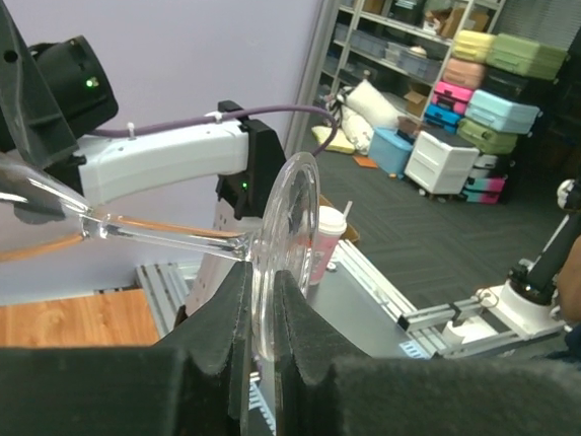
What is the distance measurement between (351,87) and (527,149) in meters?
1.768

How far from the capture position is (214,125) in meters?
0.459

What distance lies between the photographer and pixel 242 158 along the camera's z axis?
18.64 inches

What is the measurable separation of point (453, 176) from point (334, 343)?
13.316ft

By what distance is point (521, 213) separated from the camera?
421.5 cm

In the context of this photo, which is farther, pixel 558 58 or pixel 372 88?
pixel 372 88

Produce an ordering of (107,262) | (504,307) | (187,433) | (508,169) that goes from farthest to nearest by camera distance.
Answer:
(508,169) > (504,307) > (107,262) > (187,433)

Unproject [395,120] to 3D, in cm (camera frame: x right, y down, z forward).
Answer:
(100.5, -93.9, 426.9)

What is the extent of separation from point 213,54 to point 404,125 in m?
3.754

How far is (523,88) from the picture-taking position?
3666 mm

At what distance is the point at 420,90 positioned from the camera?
14.597ft

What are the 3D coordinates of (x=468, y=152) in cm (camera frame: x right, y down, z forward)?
(150.3, -55.3, 379.4)

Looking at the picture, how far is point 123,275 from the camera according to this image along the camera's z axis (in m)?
0.908

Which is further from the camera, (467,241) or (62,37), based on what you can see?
(467,241)

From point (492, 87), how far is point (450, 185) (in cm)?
88.9

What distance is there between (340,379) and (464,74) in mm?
4405

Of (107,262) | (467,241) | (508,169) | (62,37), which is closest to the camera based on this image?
(62,37)

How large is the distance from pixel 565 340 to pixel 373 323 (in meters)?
0.488

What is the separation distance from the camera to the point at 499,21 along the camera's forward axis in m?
4.173

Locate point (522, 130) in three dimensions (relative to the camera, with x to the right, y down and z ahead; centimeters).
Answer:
(201.4, -76.3, 391.8)

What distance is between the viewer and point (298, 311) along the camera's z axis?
9.7cm

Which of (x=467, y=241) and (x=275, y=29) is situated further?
(x=467, y=241)

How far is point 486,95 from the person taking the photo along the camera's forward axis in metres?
3.824
